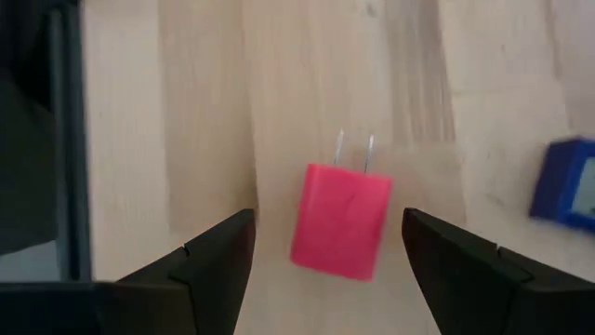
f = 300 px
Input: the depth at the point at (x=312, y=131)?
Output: 14.0 cm
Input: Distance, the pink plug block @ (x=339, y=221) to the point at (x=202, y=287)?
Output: 5.5 cm
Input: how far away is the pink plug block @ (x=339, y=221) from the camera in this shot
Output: 10.6 cm
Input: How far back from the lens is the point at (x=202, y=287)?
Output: 6.3 cm
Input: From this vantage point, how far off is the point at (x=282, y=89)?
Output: 14.3 cm
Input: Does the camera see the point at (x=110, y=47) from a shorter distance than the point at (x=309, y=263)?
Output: Nope
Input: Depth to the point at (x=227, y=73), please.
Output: 14.7 cm
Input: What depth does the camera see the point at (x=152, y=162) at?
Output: 15.2 cm
